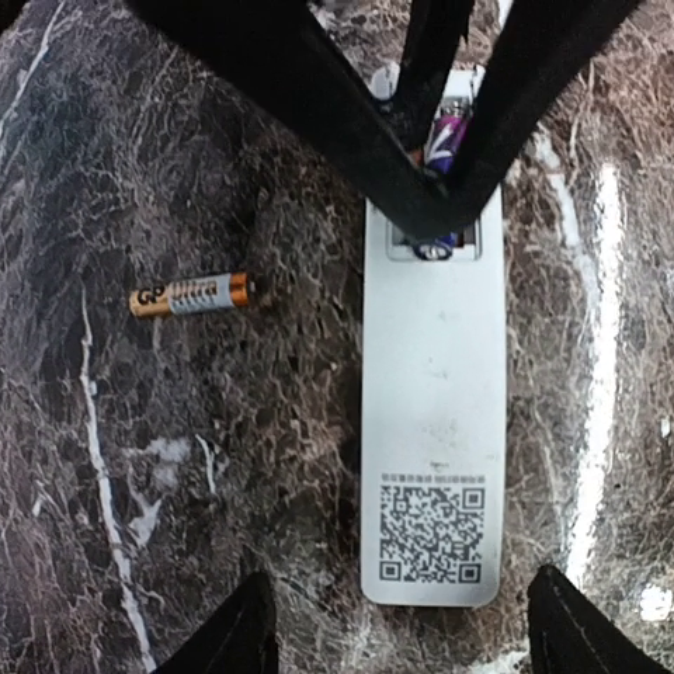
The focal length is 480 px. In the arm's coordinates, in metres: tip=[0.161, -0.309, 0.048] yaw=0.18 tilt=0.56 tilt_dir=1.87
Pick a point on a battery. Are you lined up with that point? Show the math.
Battery: pixel (225, 291)
Where the gripper would land: (408, 567)
Error right in the image ≈ -0.054 m
Error up in the image ≈ 0.074 m
Image right, in the arm's axes = (cos(yaw), sin(yaw)) = (cos(0.18), sin(0.18)) = (0.984, 0.179)
Image up, in the arm's axes = (-sin(yaw), cos(yaw)) = (-0.179, 0.984)
Move = error right × image right + error up × image up = -0.054 × (0.984, 0.179) + 0.074 × (-0.179, 0.984) = (-0.066, 0.063) m
Goal = tip + move = (0.161, -0.309) + (-0.066, 0.063) = (0.095, -0.246) m
Distance to move = √((-0.066)² + 0.063²) = 0.091 m
Lined up (within 0.02 m)? 0.091 ≥ 0.02, so no
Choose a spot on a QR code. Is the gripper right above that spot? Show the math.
QR code: pixel (430, 525)
Where the gripper would land: (408, 567)
Error right in the image ≈ 0.005 m
Error up in the image ≈ 0.011 m
Image right, in the arm's axes = (cos(yaw), sin(yaw)) = (cos(0.18), sin(0.18)) = (0.984, 0.179)
Image up, in the arm's axes = (-sin(yaw), cos(yaw)) = (-0.179, 0.984)
Move = error right × image right + error up × image up = 0.005 × (0.984, 0.179) + 0.011 × (-0.179, 0.984) = (0.003, 0.012) m
Goal = tip + move = (0.161, -0.309) + (0.003, 0.012) = (0.164, -0.297) m
Distance to move = √(0.003² + 0.012²) = 0.012 m
Lined up (within 0.02 m)? 0.012 < 0.02, so yes
